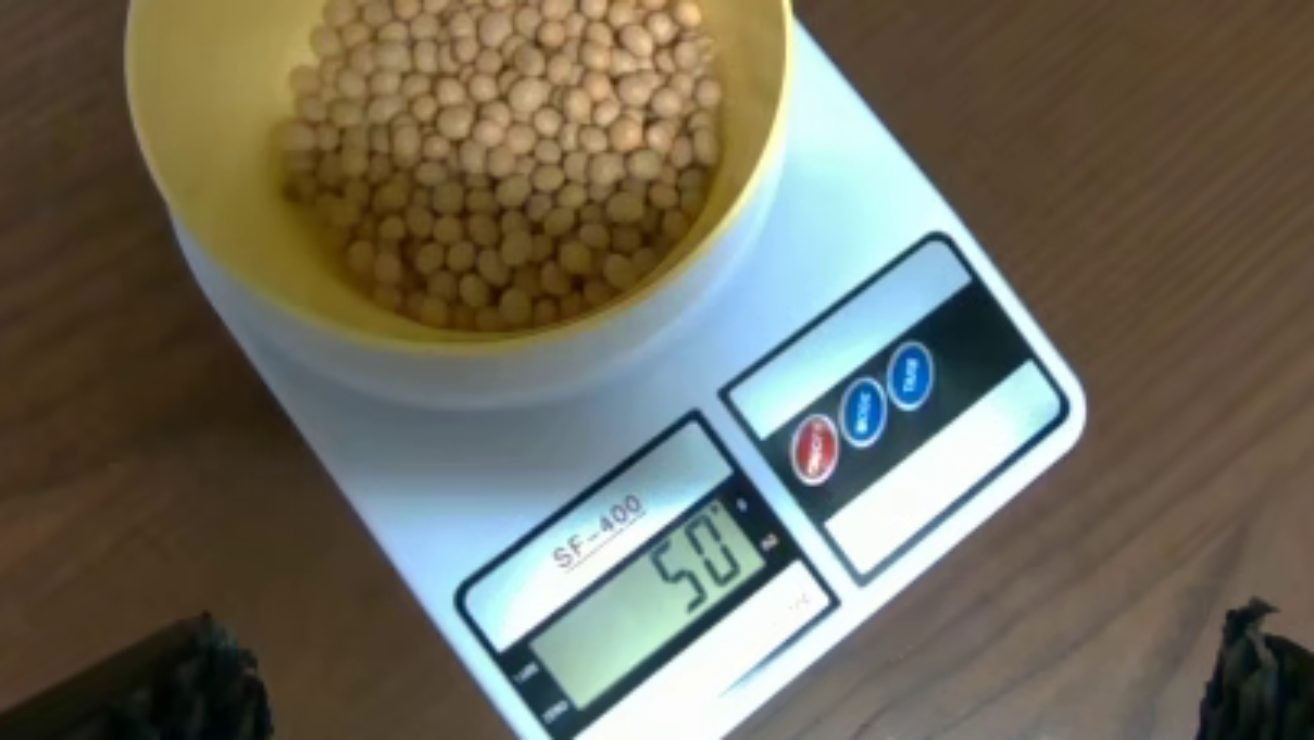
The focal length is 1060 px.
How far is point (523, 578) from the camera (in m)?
0.23
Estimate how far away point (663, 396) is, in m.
0.24
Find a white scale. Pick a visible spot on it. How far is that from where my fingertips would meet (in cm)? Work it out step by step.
Where the fingertips would meet: at (730, 695), depth ~ 9.5 cm
White scale: at (650, 532), depth ~ 23.6 cm
Forward = object depth - fingertip depth = 23.6 - 9.5 = 14.1 cm
Right of the fingertips ~ -1.9 cm
Down from the fingertips ~ 1.3 cm
Straight-line distance = sqrt(forward**2 + right**2 + down**2) = sqrt(14.1**2 + (-1.9)**2 + 1.3**2) = 14.3 cm
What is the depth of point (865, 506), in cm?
24.5
